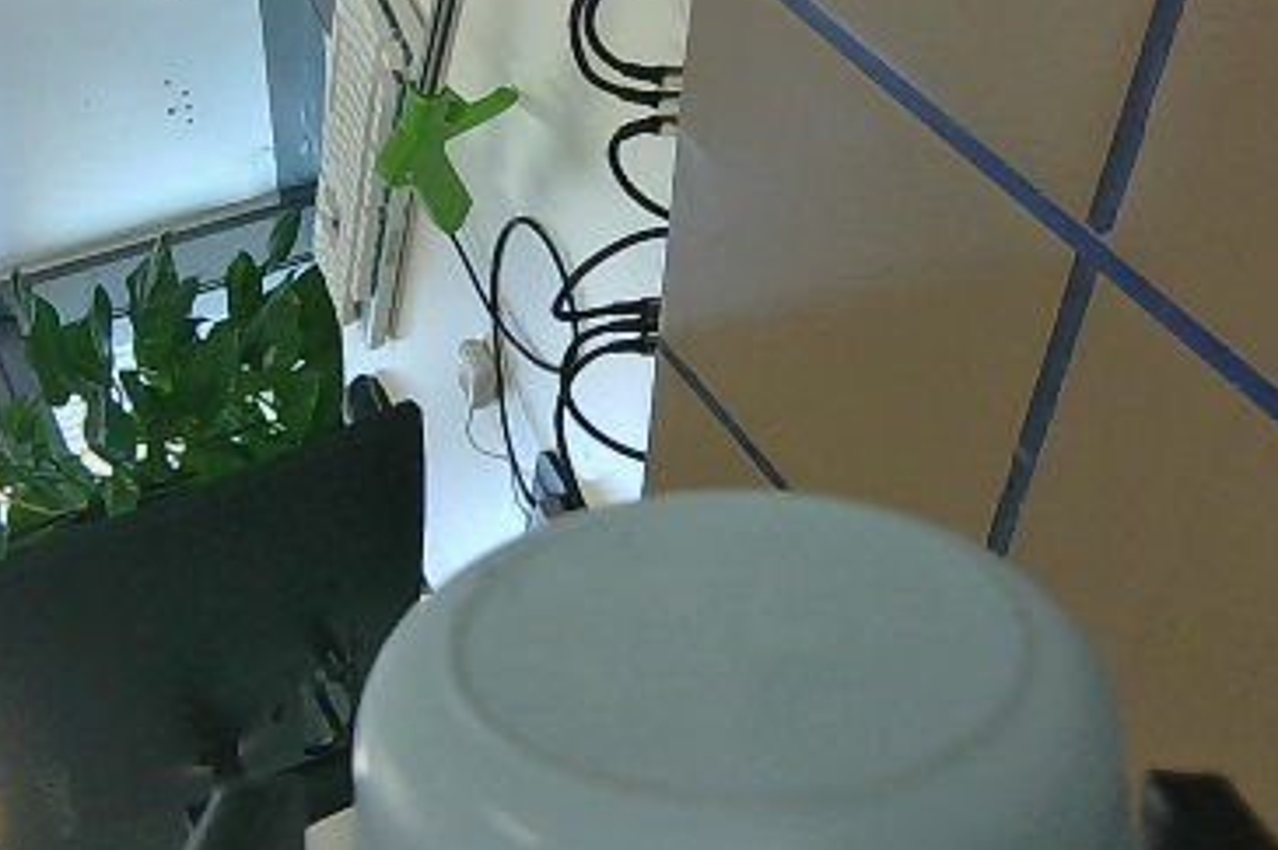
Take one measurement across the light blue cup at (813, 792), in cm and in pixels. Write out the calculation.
Real size ≈ 5.7 cm
Opposite edges: (358, 792), (1125, 792)
Apparent size = 1125 − 358 = 767 px
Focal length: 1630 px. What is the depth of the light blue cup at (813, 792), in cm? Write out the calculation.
Distance from the camera = focal length × real size / apparent size = 1630 × 5.7 / 767 = 12.1 cm
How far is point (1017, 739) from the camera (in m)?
0.118
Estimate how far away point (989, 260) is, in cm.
57.5
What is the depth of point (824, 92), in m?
0.636
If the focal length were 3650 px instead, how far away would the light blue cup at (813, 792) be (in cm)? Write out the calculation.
Distance from the camera = focal length × real size / apparent size = 3650 × 5.7 / 767 = 27.1 cm
